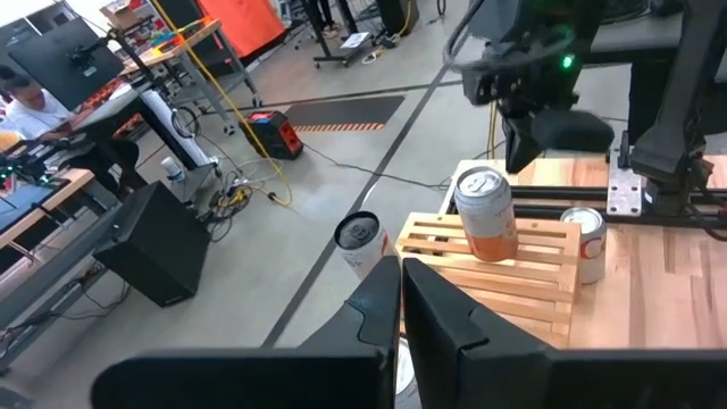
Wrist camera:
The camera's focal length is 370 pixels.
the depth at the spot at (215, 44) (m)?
4.06m
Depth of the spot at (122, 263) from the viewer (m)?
2.06m
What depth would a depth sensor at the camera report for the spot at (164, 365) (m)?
0.03m
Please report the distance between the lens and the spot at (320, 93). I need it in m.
3.97m
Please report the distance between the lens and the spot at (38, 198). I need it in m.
2.09m
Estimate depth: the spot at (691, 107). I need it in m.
0.49m
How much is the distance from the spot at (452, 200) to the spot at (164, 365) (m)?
0.82m
